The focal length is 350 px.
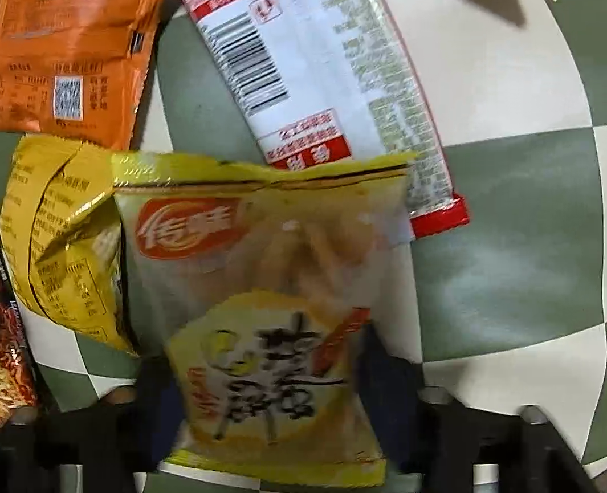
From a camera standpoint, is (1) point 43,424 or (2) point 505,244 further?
(2) point 505,244

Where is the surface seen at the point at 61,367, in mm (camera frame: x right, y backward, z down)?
(-117, -134, 61)

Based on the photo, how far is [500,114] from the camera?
80 mm

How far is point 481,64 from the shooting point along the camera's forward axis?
0.077 metres

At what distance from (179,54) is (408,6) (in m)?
0.070

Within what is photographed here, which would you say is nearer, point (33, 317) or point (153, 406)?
point (153, 406)

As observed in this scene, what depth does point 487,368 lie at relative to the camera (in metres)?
0.099

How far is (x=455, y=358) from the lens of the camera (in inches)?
3.94

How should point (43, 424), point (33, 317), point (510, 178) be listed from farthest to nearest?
point (33, 317)
point (510, 178)
point (43, 424)

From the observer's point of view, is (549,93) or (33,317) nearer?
(549,93)

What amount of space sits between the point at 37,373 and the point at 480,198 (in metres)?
0.211

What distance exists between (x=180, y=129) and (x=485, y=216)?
94 mm

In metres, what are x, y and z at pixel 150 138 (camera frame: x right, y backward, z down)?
(-0.049, -0.101, -0.035)

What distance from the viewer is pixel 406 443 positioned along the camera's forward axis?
7.0 centimetres

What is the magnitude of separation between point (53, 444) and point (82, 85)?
0.370 ft

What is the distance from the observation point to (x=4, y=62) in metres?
0.092

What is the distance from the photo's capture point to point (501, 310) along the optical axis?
0.307ft

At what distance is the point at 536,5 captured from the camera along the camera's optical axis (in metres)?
0.068

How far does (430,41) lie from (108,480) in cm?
12.6

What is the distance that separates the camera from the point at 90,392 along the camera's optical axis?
0.134m

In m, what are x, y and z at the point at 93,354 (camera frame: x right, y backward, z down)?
(-0.091, -0.129, 0.048)

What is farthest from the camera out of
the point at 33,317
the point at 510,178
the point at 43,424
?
the point at 33,317

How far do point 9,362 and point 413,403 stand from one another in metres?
0.191
